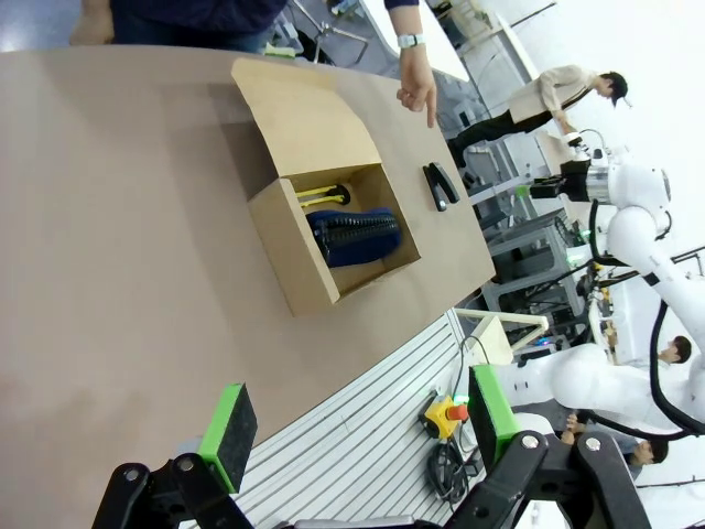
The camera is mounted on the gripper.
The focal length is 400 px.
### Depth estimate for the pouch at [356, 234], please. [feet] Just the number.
1.9

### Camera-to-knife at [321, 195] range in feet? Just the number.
2.2

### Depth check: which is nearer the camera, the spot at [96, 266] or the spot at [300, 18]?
spot at [96, 266]

